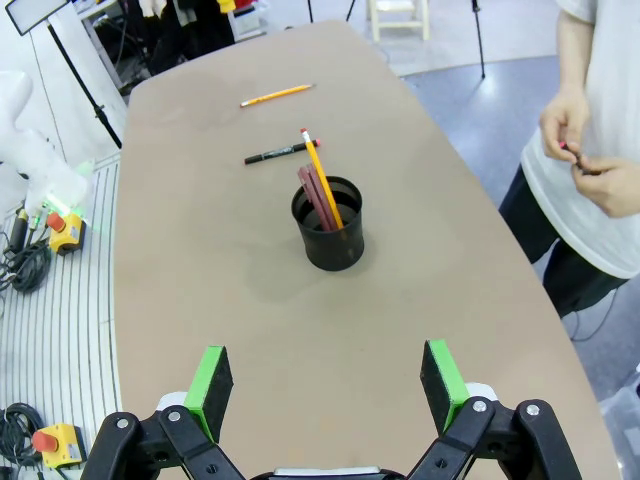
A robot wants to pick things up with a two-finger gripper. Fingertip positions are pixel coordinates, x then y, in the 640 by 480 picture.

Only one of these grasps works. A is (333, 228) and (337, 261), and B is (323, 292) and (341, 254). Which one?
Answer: A

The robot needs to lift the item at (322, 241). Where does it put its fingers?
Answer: [[297, 247], [369, 230]]

